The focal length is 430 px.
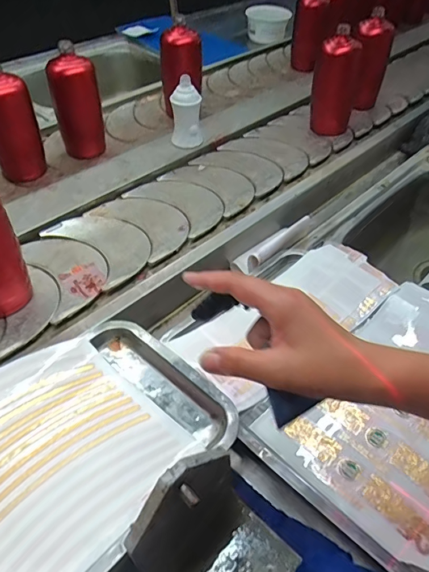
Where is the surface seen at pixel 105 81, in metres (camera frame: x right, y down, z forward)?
(-0.359, -0.670, 1.410)

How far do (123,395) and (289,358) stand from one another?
204 mm

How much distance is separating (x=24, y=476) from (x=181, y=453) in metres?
0.137

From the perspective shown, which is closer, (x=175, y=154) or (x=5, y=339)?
(x=5, y=339)

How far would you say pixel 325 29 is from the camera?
3.425ft

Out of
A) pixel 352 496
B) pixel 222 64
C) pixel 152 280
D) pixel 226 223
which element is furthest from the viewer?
pixel 222 64

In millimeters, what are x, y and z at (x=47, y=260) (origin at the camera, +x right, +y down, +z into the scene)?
(-238, -36, 614)

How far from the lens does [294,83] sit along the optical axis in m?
1.070

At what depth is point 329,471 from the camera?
41.1cm

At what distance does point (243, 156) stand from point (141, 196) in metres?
0.233

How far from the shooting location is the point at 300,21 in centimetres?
115.7

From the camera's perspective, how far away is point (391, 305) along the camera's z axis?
1.809ft

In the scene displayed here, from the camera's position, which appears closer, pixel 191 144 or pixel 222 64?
pixel 191 144

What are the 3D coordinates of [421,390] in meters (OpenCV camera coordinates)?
(0.157, 0.079, 0.325)

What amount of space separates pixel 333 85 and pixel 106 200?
51.7 cm

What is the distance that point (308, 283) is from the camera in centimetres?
59.5

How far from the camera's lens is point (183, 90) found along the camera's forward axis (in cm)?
77.4

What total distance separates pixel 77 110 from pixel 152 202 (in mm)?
255

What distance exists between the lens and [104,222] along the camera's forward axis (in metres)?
0.679

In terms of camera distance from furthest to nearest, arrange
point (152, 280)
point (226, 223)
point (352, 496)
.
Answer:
point (226, 223) > point (152, 280) > point (352, 496)

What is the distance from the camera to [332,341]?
0.983ft

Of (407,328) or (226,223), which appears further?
(226,223)

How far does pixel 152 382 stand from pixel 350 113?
775mm
